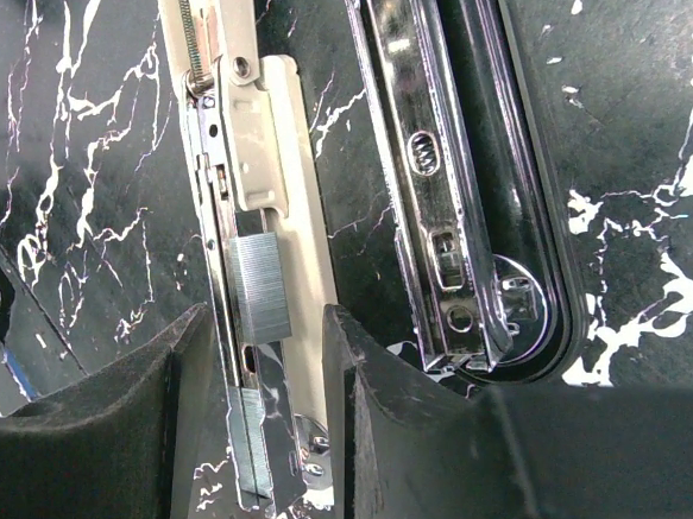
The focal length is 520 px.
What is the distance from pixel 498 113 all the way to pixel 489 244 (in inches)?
1.24

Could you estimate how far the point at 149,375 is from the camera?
88 millimetres

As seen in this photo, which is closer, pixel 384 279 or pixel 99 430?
pixel 99 430

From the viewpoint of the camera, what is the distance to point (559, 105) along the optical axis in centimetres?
12.6

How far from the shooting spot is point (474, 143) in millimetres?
125

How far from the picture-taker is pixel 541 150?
12.4 centimetres

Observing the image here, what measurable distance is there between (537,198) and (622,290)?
2.9cm

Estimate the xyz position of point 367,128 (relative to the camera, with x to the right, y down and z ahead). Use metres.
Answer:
(0.006, -0.039, 0.153)

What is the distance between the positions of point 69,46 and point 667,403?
0.27m

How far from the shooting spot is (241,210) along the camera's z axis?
0.15 m

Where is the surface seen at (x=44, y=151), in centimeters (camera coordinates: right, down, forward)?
(-15.9, -5.7, 25.4)

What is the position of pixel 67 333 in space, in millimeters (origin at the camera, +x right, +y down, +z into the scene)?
(-159, 42, 278)

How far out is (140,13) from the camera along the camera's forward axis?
0.20 m

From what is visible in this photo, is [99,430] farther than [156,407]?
No

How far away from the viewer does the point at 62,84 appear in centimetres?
23.5

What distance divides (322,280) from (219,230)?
1.40 inches

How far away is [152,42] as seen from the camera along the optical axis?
7.70 inches

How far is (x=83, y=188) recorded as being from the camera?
24.0cm

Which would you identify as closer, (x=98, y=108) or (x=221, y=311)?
(x=221, y=311)

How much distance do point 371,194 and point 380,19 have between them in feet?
0.18

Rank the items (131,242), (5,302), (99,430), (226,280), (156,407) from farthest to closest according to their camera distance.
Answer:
(5,302) → (131,242) → (226,280) → (156,407) → (99,430)

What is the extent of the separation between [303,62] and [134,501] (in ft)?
0.44

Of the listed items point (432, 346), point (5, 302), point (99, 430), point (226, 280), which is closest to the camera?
point (99, 430)
